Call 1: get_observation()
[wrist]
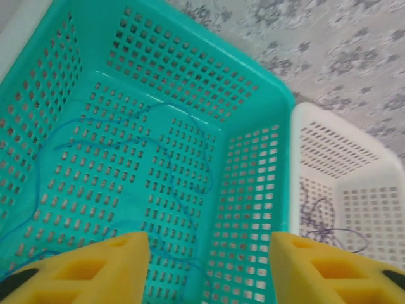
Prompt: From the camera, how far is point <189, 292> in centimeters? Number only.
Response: 27.3

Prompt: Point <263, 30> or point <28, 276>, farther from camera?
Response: point <263, 30>

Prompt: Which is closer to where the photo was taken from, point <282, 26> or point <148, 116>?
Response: point <282, 26>

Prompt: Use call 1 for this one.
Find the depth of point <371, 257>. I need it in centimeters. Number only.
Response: 37.9

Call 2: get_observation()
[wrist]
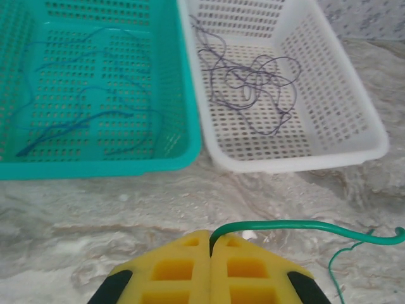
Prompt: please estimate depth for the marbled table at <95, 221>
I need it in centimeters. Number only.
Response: 31.0

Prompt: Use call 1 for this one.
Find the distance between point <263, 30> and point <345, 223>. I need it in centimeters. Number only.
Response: 34.6

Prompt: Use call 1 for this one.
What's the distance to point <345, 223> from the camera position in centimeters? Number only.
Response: 42.1

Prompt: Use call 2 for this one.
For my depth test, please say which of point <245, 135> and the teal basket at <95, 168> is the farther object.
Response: point <245, 135>

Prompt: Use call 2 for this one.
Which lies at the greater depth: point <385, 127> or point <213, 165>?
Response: point <385, 127>

